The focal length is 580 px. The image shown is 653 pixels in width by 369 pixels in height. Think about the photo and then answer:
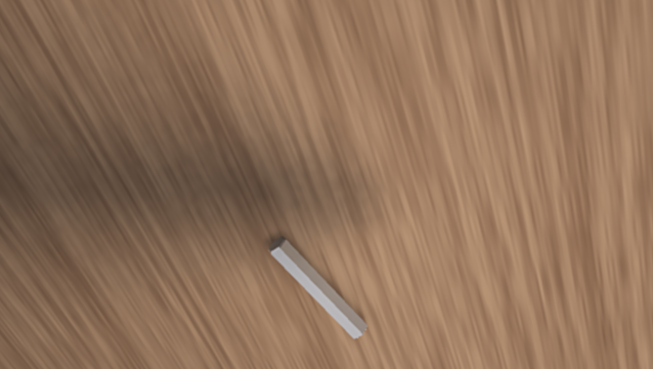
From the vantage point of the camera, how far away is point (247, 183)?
0.740 ft

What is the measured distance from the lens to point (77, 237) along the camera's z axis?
0.803 ft

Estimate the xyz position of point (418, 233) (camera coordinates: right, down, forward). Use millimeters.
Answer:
(37, 20, 231)

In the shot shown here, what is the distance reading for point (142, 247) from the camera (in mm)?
245

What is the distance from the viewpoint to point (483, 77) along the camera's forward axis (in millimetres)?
197

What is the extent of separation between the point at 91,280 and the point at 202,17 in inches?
5.06

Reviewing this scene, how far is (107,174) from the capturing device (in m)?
0.228

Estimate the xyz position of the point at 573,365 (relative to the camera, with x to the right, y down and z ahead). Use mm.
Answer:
(114, 83, 260)

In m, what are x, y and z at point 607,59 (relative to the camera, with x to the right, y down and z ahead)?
(0.096, -0.042, 0.190)

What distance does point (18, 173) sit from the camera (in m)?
0.231

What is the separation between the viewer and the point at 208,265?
0.247m

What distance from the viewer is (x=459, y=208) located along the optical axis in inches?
8.80

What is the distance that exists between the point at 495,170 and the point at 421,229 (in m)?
0.038

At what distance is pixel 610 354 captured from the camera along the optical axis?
0.838ft
